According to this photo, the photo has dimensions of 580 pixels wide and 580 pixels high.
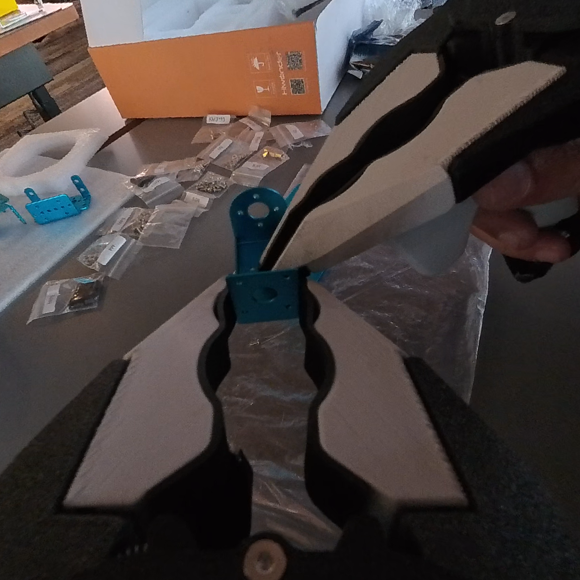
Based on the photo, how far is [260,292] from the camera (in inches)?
5.00

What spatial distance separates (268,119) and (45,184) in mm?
254

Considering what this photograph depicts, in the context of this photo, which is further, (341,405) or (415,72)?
(415,72)

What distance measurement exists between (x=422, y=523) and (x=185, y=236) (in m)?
0.31

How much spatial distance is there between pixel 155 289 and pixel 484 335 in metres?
0.23

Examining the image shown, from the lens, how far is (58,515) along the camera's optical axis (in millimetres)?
56

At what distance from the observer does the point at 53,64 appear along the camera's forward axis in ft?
11.05

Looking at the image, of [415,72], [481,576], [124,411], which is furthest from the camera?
[415,72]

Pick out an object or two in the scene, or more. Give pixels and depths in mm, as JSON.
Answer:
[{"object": "blue bracket", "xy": [266, 298], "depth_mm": 131}]

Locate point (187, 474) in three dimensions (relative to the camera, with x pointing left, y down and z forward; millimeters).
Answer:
(18, 33, 64)

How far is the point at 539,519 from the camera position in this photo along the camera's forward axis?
6.0cm

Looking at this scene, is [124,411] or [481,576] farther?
[124,411]

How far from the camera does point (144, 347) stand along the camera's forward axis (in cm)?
9.5

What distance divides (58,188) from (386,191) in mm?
414

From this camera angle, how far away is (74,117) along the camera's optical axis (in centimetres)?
56.6

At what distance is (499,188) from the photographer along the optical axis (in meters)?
0.14

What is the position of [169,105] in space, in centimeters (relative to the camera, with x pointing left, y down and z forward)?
(15.6, -23.0, 49.0)

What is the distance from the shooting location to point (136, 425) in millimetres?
73
